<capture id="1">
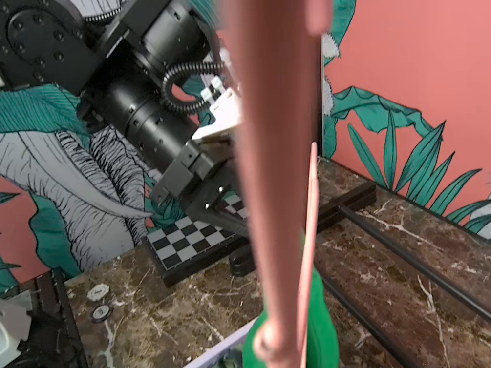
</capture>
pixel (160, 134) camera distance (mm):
310
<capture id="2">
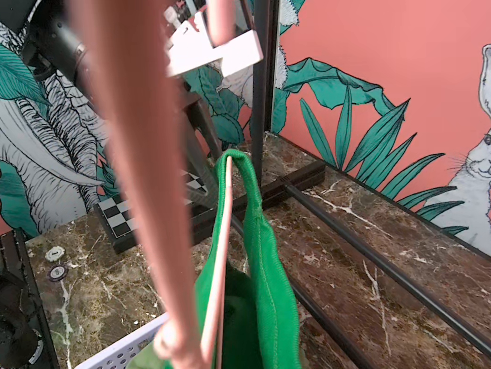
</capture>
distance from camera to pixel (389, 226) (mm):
680
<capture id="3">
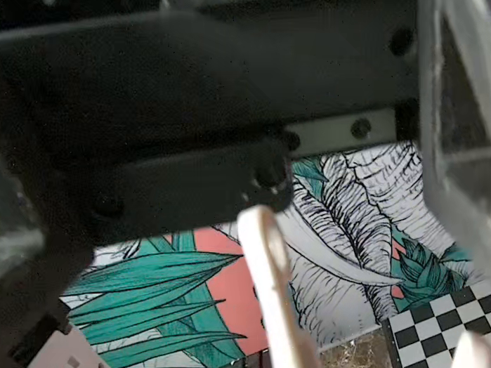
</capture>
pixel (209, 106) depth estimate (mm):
117
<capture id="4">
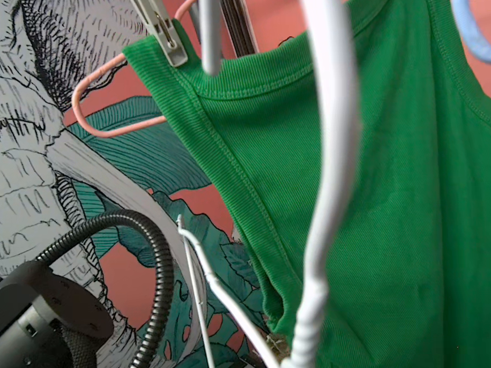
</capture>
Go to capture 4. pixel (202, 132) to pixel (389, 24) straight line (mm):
182
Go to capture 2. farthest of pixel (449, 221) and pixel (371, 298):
pixel (449, 221)
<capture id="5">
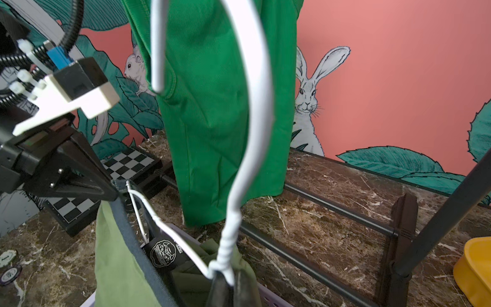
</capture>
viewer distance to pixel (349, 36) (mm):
528
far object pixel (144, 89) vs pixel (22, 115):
pixel (144, 89)
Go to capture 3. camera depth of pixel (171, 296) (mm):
738
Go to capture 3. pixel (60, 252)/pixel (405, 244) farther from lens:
pixel (405, 244)
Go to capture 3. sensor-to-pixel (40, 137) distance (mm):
122
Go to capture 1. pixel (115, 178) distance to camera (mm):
744
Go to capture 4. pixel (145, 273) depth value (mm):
704
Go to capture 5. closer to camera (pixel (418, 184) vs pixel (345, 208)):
pixel (345, 208)
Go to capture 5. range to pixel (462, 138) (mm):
518
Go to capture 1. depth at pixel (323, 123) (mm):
967
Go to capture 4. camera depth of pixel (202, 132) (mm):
261
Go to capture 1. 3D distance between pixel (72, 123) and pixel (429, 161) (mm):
732
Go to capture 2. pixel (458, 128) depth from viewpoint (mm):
638
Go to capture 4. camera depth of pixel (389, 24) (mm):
295
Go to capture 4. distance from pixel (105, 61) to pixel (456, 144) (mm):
574
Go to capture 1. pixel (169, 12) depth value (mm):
305
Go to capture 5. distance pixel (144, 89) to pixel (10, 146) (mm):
664
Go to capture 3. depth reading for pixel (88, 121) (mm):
122
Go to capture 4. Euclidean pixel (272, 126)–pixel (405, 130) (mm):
125
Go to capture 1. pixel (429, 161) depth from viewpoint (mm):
701
